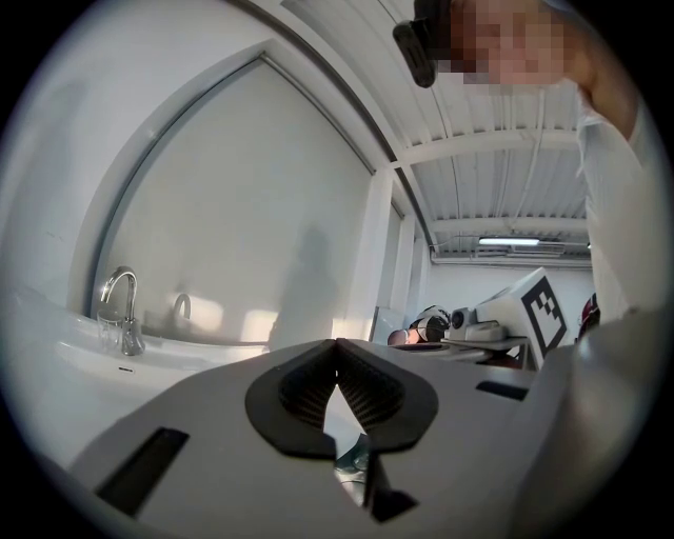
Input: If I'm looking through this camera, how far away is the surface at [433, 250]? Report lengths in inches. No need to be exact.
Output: About 128 in
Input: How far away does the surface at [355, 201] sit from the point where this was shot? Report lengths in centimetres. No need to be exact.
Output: About 135 cm
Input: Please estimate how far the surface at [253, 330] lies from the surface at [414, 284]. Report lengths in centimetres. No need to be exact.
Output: About 250 cm
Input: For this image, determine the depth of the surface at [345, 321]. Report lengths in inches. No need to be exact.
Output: About 49 in
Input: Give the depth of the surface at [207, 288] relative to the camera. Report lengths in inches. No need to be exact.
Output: About 22 in
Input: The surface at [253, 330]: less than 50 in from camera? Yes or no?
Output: Yes
